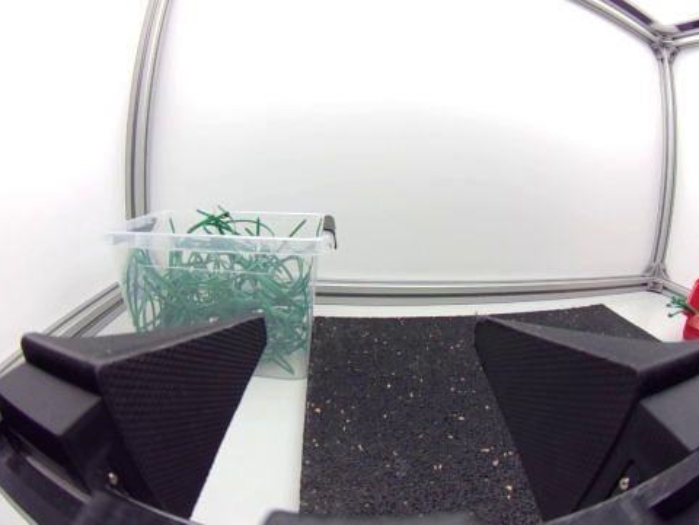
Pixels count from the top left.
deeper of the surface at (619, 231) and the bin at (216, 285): The surface at (619, 231).
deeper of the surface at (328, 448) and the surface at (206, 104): The surface at (206, 104).
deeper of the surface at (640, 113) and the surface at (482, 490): The surface at (640, 113).
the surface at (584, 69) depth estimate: 53.6 centimetres.
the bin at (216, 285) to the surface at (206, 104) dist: 40.0 centimetres.
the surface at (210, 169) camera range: 56.9 centimetres.
